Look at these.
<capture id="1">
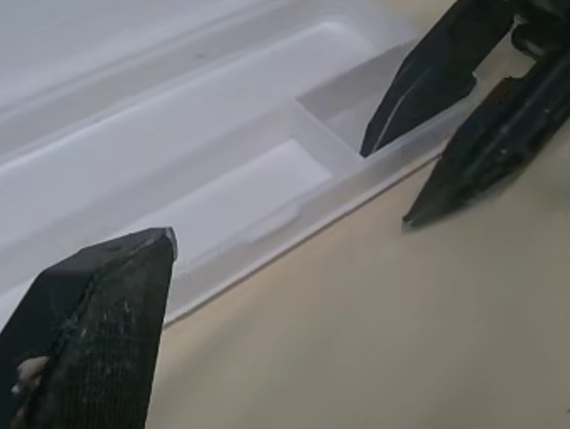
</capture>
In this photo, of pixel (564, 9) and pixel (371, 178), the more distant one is pixel (371, 178).
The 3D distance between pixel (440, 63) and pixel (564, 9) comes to 4.9 cm.
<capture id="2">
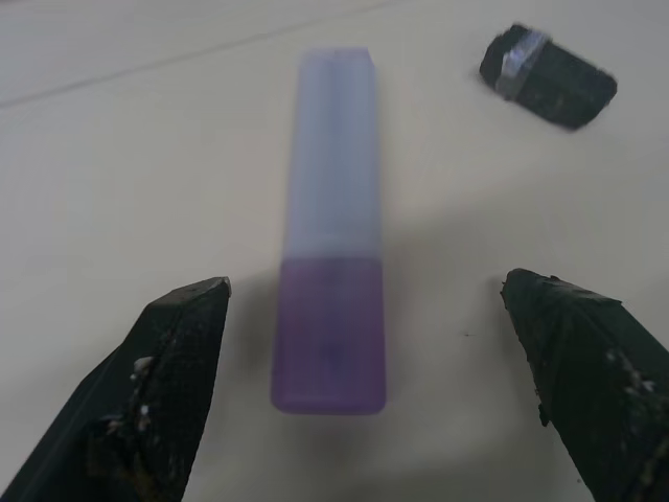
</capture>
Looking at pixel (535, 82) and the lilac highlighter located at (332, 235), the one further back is pixel (535, 82).
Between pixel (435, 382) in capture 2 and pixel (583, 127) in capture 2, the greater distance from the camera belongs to pixel (583, 127) in capture 2.
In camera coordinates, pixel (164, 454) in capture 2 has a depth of 6.4 cm.
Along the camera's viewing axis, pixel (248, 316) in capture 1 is 20.8 cm out.
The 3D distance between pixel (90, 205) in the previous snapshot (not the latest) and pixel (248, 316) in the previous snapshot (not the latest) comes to 7.4 cm.
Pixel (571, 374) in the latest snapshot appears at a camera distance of 7.2 cm.
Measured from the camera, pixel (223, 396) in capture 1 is 19.0 cm away.
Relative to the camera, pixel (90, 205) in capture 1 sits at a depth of 24.1 cm.
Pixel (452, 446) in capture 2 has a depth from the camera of 9.2 cm.
